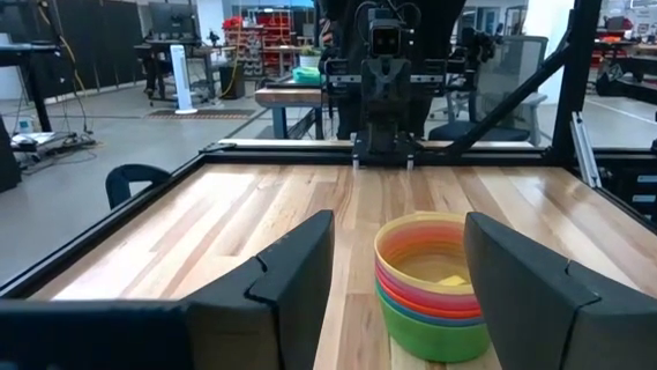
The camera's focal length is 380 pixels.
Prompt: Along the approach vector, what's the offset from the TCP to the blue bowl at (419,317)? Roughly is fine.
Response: 14 centimeters or so.

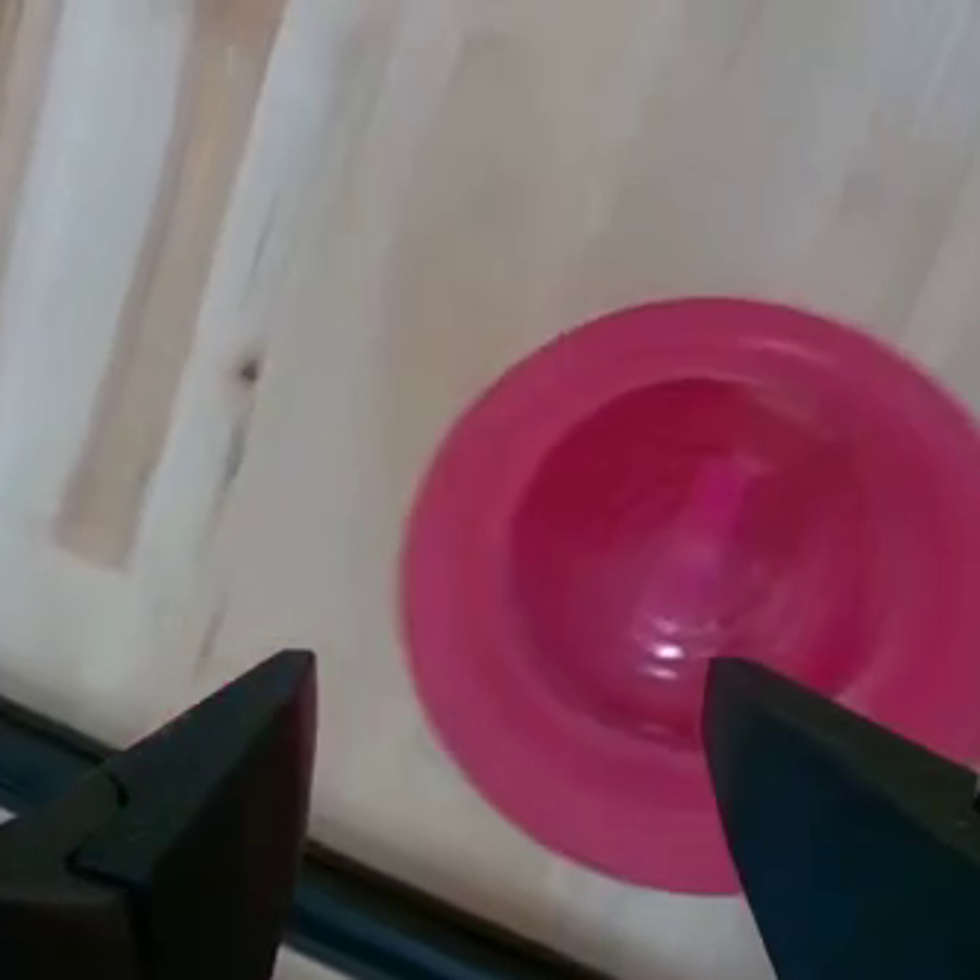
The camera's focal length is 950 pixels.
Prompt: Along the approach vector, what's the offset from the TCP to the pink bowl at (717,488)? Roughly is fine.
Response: 12 centimeters or so.

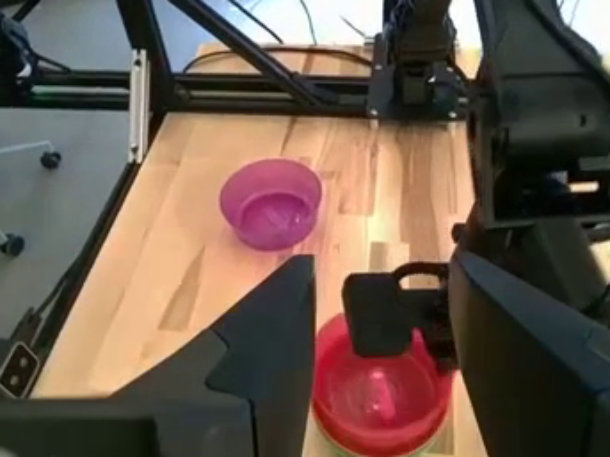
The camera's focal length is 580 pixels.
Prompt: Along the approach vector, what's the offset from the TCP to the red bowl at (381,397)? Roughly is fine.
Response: 30 centimeters or so.

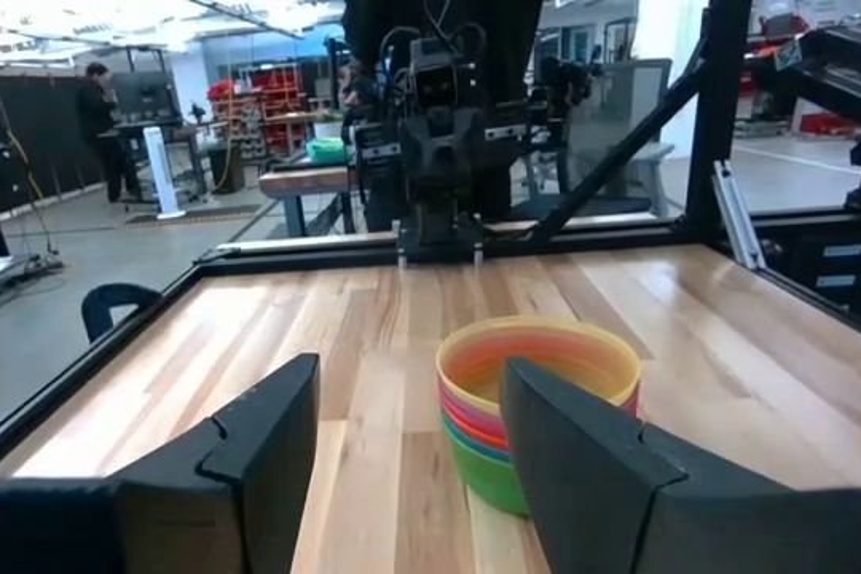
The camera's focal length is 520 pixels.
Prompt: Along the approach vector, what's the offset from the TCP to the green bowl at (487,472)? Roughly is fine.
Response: 16 centimeters or so.

